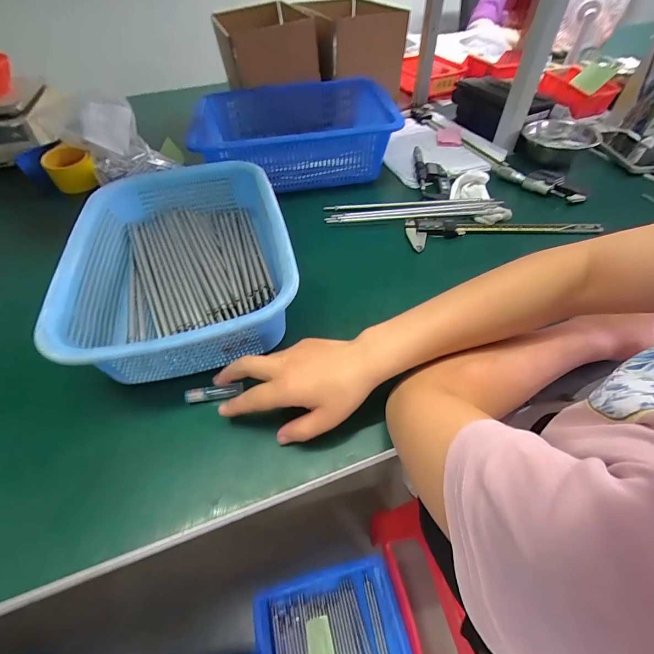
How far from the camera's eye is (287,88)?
0.643 metres

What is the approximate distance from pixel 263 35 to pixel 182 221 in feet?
1.372

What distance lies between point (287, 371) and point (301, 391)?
0.022m

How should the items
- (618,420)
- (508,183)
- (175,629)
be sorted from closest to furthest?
(618,420) < (508,183) < (175,629)

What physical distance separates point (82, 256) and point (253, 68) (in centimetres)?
64.7

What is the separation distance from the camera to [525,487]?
0.138 m

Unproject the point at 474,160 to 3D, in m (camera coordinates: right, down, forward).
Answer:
(0.279, -0.317, 0.617)

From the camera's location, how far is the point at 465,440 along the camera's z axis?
186 mm

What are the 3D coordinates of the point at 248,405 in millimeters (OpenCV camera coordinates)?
(-70, 69, 288)

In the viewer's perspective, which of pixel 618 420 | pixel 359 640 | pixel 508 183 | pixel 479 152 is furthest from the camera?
pixel 359 640

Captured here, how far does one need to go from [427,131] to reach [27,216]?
88.1 cm

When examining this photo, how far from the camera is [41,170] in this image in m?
0.585

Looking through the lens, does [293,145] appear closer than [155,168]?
Yes

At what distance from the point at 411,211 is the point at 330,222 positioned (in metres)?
0.134

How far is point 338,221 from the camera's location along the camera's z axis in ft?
1.728

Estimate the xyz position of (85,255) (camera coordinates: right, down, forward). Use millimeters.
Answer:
(-283, -84, 380)

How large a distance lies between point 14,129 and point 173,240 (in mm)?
497

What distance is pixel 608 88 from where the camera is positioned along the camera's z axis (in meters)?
0.683

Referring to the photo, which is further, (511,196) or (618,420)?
(511,196)

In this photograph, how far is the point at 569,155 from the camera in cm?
56.8

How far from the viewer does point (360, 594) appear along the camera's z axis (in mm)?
793

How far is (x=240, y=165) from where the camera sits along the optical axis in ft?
1.577
